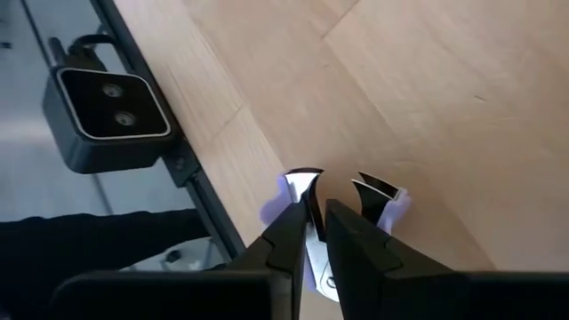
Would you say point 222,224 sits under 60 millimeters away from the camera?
no
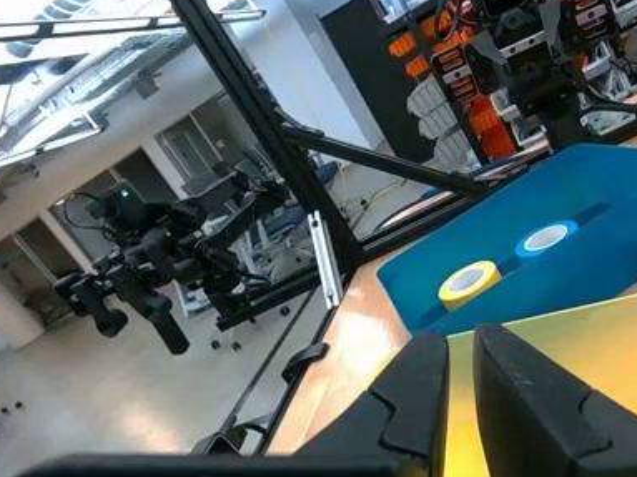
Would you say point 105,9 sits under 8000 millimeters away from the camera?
yes
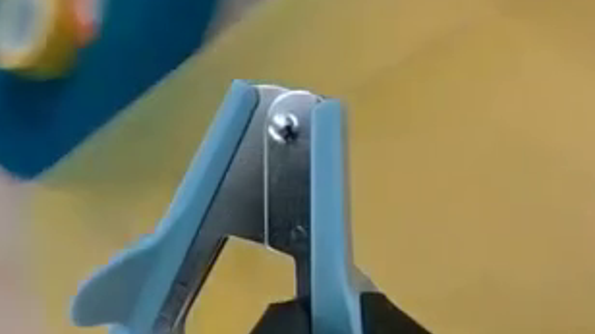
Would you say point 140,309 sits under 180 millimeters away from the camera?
yes
